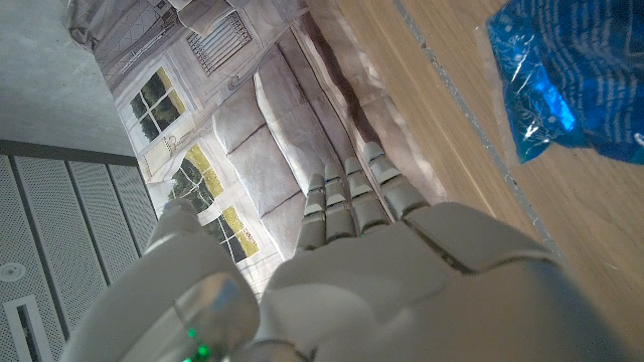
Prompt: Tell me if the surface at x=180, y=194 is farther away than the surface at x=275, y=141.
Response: Yep.

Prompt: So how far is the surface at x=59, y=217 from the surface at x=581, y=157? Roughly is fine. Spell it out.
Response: Sixty-seven inches.

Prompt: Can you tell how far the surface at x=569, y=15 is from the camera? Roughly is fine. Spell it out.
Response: Five inches.

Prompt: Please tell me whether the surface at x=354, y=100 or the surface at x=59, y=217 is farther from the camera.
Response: The surface at x=59, y=217.

